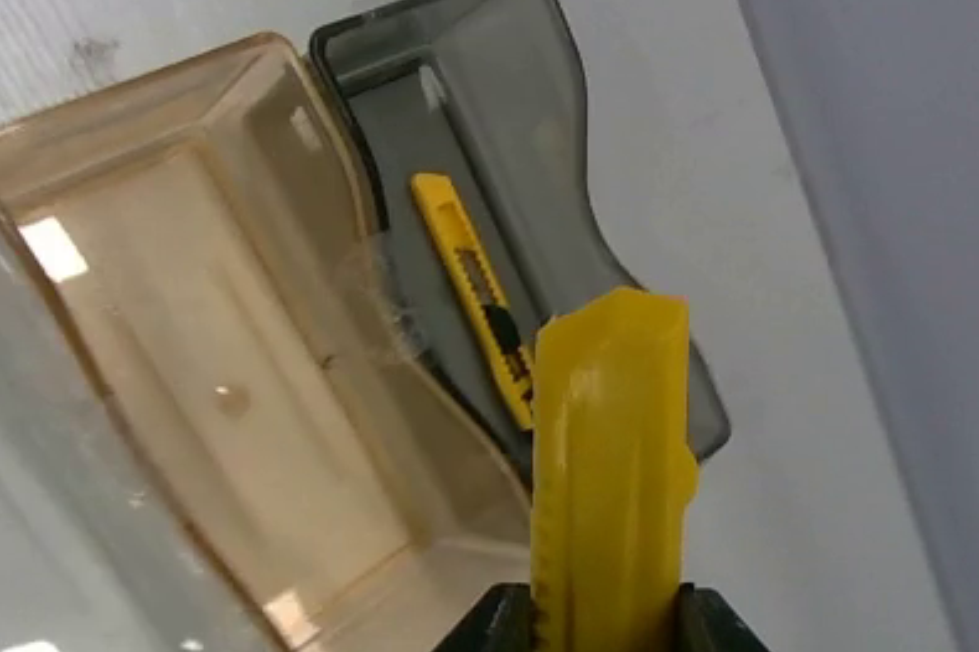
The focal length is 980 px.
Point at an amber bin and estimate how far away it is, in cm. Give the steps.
Pixel: (182, 207)
Edge pixels: (133, 440), (383, 285)
Size in pixels = sqrt((383 - 133)^2 + (440 - 285)^2) = 294 px
Actual size ≈ 8.4 cm
Distance = focal length * actual size / size in pixels = 980 * 8.4 / 294 = 28.0 cm
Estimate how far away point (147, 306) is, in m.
0.274
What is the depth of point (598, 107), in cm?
37.1
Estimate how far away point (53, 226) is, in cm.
26.0
